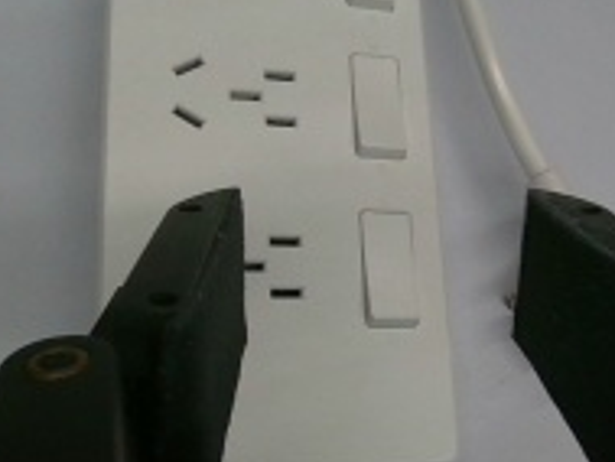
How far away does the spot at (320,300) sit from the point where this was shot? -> It's 170 millimeters away.
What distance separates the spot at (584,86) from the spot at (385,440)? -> Roughly 144 millimeters.
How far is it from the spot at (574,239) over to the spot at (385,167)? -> Best guess: 93 millimeters.
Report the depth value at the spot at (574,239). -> Estimated at 93 millimeters.
